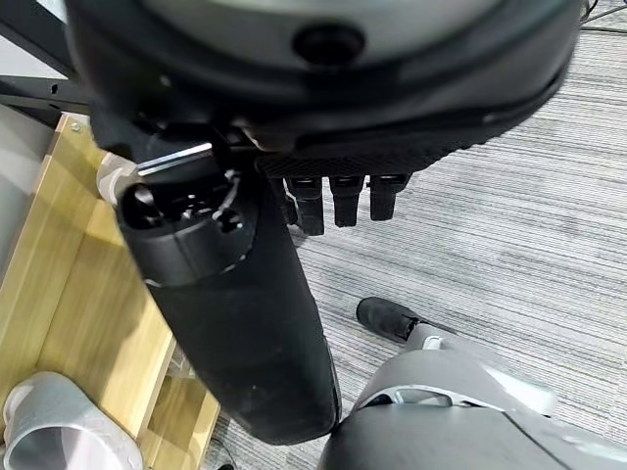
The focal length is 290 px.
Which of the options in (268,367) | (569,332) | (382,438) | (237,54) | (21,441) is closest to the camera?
(237,54)

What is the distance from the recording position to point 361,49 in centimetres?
4.1

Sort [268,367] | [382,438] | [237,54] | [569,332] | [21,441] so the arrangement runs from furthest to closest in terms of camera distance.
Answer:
[569,332], [21,441], [382,438], [268,367], [237,54]

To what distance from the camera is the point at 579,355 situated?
0.489 m

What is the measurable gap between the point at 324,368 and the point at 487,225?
0.576 metres

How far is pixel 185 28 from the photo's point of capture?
0.038m

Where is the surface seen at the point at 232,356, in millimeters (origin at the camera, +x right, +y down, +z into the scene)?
(-19, 27, 70)

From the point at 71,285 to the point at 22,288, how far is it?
0.058m

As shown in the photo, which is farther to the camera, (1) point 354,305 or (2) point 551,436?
(1) point 354,305

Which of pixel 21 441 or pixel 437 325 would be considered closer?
pixel 21 441

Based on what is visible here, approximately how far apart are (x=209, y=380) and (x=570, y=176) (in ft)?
2.273

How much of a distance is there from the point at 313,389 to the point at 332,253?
0.544m

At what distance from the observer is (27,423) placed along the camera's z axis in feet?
1.089

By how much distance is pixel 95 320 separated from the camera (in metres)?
0.387

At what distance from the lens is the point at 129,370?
0.359 m

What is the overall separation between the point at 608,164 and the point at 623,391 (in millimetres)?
383

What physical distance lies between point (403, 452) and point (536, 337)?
559mm

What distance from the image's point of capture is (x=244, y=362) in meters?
0.072

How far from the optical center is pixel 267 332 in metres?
0.069

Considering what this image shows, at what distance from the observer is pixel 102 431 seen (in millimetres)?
342

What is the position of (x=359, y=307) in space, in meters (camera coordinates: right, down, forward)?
(0.091, 0.124, 0.580)

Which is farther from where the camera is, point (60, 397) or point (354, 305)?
point (354, 305)

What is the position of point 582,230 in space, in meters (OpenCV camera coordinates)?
(0.472, -0.025, 0.518)
